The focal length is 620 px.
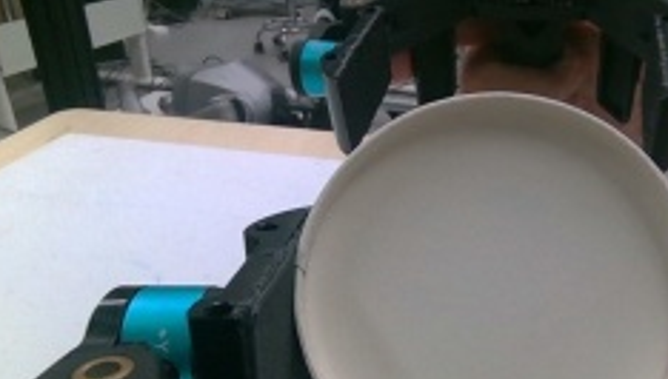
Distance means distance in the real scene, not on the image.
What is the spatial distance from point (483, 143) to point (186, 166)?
502 millimetres

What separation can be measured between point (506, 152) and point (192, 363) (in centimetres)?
4.7

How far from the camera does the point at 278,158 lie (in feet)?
1.904

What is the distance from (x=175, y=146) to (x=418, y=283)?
0.547 metres

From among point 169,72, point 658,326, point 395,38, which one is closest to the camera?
point 658,326

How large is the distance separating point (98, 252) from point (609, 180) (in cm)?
40.6

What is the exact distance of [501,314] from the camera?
3.06 inches

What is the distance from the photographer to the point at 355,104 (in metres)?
0.172

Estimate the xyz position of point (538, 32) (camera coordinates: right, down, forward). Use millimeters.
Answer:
(73, -56, 218)

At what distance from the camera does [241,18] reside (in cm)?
396.9

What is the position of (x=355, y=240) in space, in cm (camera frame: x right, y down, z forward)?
(0.3, 0.7, 8.1)

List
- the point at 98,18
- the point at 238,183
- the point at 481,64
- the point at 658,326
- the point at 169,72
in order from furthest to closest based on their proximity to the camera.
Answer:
the point at 169,72 → the point at 98,18 → the point at 238,183 → the point at 481,64 → the point at 658,326

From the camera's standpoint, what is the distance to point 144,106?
93.54 inches

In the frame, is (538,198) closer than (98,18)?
Yes

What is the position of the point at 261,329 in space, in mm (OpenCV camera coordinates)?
(-8, 17, 75)

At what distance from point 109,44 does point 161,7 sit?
1191 mm

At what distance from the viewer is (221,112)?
199.0 cm

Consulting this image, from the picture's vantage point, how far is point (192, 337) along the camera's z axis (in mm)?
74

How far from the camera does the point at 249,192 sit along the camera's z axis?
1.691ft

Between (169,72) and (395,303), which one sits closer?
(395,303)

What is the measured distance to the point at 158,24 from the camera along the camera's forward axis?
12.339ft

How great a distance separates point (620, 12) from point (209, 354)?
16.1 centimetres

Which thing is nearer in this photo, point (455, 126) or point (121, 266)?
point (455, 126)
